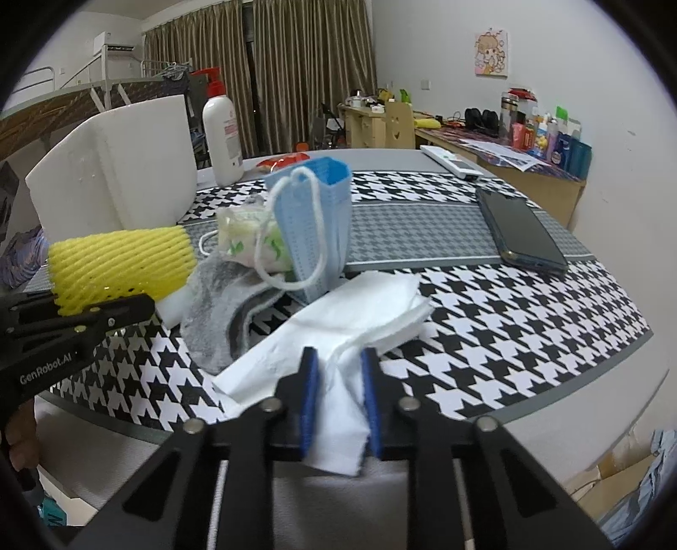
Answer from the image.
Operator: Which is nearer to us in this shot, the dark phone at [520, 228] or the houndstooth tablecloth at [507, 321]?
Robot: The houndstooth tablecloth
Operator: Guess how far the white tissue at [338, 334] is from the lens.
Robot: Approximately 123 mm
Operator: Would the white remote at [452, 162] be farther from the viewpoint than the mask at [318, 224]?
Robot: Yes
Operator: Estimate the camera's range to the pouch at [250, 241].
Robot: Approximately 122 mm
Operator: How far is the sock at [215, 309] from where the picture was taken?
Robot: Approximately 134 mm
Operator: From the camera's point of view, is the surface at [302, 76] or the surface at [425, 100] farther away?
Robot: The surface at [302, 76]
Operator: What is the distance between the camera and the surface at [159, 371]?
Robot: Approximately 125 mm
Operator: What's the camera depth reading for the surface at [319, 462]?
Robot: Approximately 86 mm
